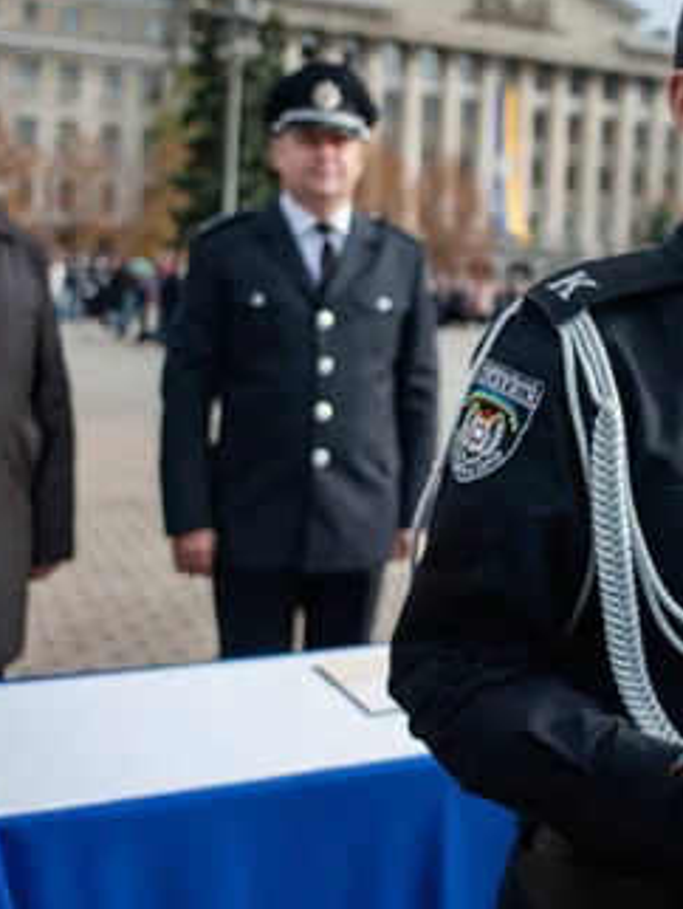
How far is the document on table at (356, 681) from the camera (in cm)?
267.0
